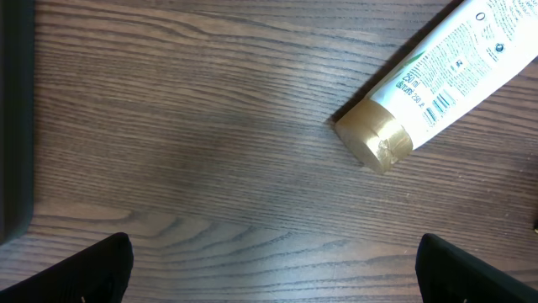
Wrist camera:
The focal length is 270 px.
Q: Camera distance of the barcode seen at <443, 102>?
A) 0.10 meters B) 0.17 meters
A: B
Q: Robot, is the cap seen at <376, 138> under 0.081 meters from your finger tips?
A) No B) Yes
A: A
Q: Q: lateral offset of the barcode seen at <443, 102> from the end effector's fingertips.
A) 0.11 meters left B) 0.11 meters right
A: B
